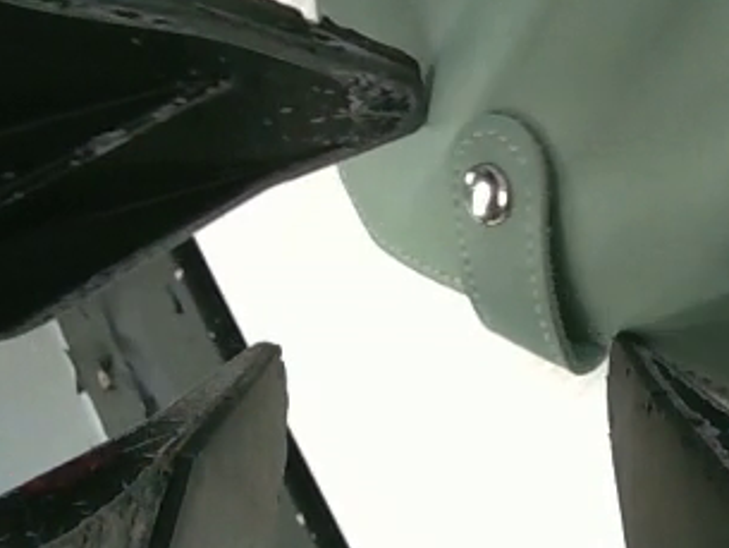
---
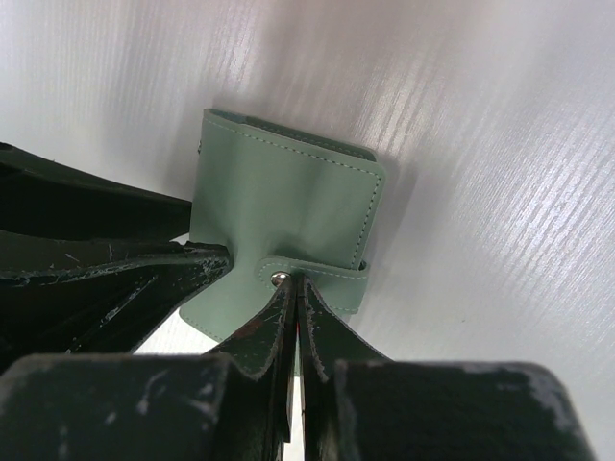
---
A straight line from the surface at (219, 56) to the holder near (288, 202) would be 7.0 centimetres long.
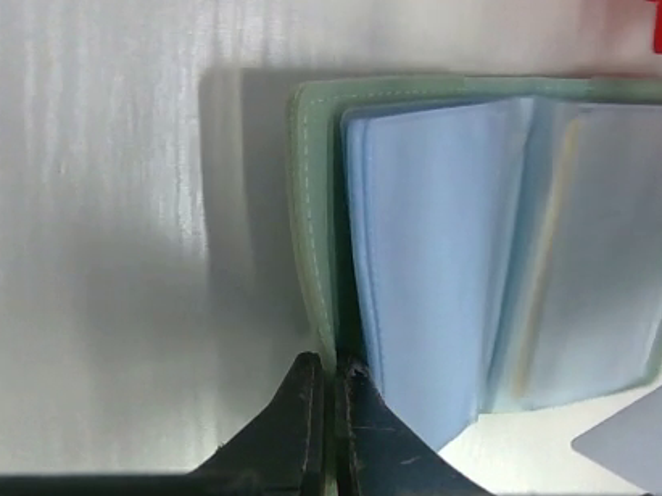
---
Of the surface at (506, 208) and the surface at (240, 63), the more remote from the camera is the surface at (506, 208).
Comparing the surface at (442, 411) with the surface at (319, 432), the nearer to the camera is the surface at (319, 432).
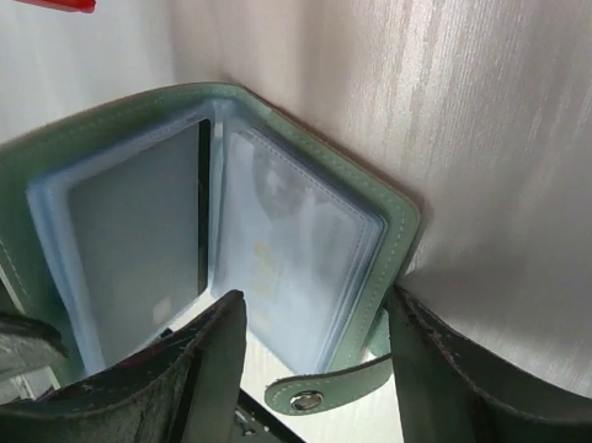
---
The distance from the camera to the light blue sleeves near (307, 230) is 15.0 centimetres.
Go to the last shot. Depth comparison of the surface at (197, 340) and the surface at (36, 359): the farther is the surface at (36, 359).
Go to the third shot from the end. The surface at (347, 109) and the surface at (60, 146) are 16.5 centimetres apart.
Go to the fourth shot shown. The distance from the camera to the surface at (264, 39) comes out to 14.6 centimetres.
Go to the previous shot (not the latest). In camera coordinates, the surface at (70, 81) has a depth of 11.1 centimetres.
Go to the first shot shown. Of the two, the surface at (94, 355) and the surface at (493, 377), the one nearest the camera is the surface at (493, 377).
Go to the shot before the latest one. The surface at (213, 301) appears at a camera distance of 13.9 centimetres.
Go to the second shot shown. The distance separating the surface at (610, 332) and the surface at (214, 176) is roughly 15.8 centimetres.
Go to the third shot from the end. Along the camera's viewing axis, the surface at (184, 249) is 14.5 centimetres out.
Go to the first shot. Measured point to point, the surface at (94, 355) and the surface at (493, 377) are 21.6 centimetres apart.
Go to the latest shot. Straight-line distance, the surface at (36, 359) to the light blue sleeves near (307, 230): 8.9 centimetres.
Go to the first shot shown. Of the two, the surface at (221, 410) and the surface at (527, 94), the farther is the surface at (527, 94).
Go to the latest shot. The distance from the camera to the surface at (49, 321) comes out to 14.9 centimetres.
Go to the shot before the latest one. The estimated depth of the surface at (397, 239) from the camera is 14.2 centimetres.
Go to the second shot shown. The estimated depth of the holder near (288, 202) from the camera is 14.2 centimetres.
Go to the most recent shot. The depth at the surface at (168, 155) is 15.3 centimetres.
